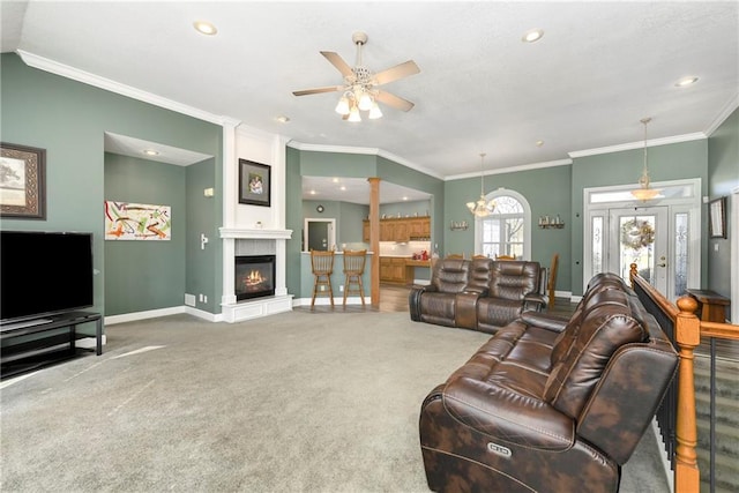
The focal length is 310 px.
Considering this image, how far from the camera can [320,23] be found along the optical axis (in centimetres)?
270

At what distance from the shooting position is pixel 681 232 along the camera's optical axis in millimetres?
5648

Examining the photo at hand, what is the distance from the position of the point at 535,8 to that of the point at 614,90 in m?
2.21

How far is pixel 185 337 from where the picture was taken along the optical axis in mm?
4008

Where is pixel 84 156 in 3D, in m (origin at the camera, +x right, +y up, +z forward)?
(-3.28, 1.04, 3.58)

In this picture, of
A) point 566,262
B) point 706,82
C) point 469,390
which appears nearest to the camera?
point 469,390

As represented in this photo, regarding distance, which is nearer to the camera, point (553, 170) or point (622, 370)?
point (622, 370)

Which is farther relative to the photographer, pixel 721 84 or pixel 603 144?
pixel 603 144

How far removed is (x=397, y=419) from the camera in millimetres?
2168

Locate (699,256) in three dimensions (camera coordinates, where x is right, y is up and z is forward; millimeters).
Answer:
(5686, -179, 5363)

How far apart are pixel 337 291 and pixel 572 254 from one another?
5.15 metres

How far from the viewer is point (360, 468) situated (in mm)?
1714

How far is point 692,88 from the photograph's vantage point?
3854mm

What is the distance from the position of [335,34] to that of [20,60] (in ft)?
10.6

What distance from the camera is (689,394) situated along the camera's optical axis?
135cm

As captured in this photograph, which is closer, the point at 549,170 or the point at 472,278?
the point at 472,278

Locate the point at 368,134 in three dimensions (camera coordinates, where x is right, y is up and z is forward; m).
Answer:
(-0.01, 1.99, 5.51)

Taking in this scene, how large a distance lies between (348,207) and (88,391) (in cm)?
834

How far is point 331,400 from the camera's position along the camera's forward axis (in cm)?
243

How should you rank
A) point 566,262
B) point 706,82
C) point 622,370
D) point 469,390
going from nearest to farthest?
point 622,370
point 469,390
point 706,82
point 566,262

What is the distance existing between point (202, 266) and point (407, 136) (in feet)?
13.7

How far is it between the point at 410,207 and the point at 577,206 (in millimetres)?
4733

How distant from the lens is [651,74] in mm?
3506
